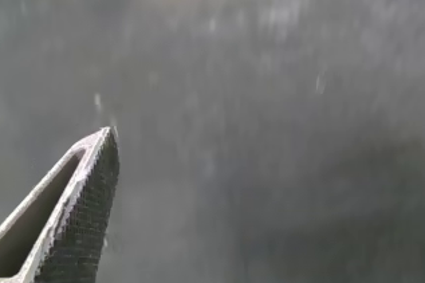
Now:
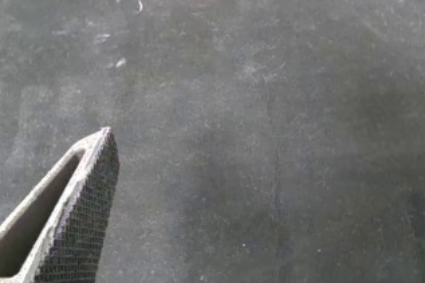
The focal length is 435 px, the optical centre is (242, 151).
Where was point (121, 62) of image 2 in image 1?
hidden
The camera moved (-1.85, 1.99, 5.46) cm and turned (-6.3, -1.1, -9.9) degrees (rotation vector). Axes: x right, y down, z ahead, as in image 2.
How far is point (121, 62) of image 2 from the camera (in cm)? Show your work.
In image 1: hidden, so can't triangulate
Depth: about 22.9 cm
